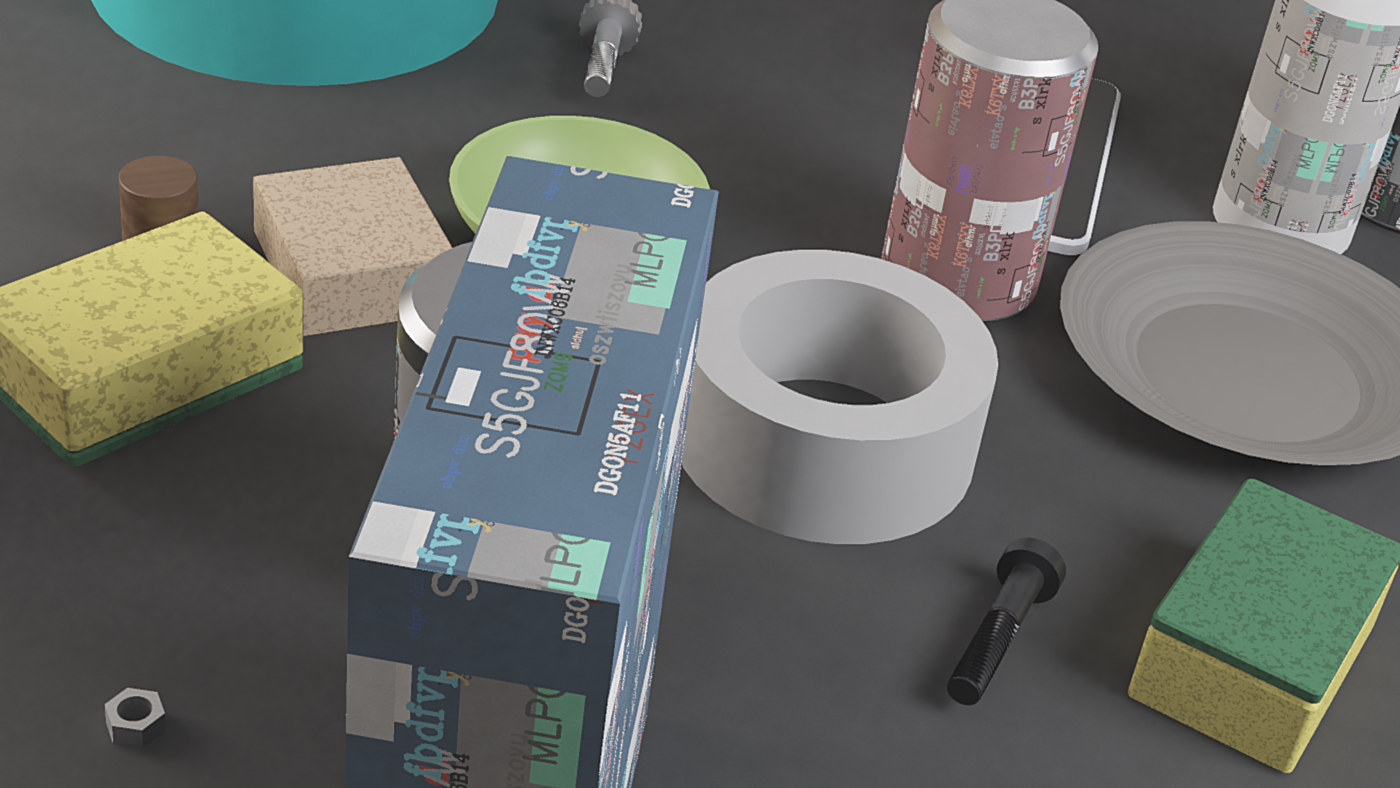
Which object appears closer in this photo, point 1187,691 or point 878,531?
point 1187,691

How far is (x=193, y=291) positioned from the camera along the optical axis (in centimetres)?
78.9

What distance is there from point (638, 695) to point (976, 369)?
22.8 cm

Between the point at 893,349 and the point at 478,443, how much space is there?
1.205ft

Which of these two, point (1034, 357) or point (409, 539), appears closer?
point (409, 539)

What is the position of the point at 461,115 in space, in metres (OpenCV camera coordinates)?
(-0.106, -0.124, 0.975)

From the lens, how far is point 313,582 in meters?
0.732

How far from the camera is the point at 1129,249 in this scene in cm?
91.4

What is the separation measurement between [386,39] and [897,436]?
35.5 centimetres

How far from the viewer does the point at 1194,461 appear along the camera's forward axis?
2.744 ft

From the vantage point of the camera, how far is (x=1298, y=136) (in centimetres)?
92.2

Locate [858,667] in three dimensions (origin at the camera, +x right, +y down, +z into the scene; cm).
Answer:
(5.3, 9.1, 72.9)

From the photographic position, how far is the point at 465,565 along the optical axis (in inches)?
17.85

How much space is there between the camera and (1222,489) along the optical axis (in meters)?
0.825

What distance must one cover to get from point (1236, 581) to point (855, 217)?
0.928 ft

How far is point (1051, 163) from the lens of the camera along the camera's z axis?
2.783 feet

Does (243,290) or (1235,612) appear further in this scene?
(243,290)
